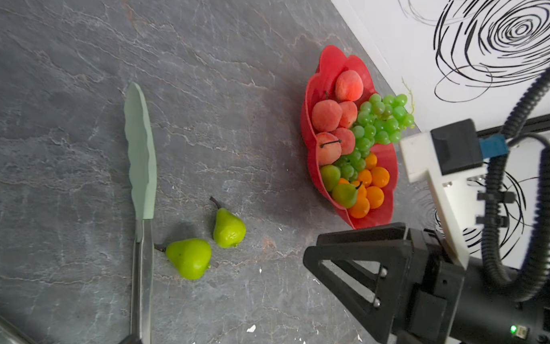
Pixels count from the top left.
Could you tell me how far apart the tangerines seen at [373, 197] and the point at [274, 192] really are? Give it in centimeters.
17.8 cm

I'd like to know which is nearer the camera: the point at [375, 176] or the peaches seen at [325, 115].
the peaches seen at [325, 115]

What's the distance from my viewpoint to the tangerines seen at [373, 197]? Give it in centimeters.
41.3 cm

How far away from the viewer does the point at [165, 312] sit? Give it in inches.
8.1 in

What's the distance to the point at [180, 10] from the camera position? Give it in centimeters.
27.1 cm

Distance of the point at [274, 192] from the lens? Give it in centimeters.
32.1 cm

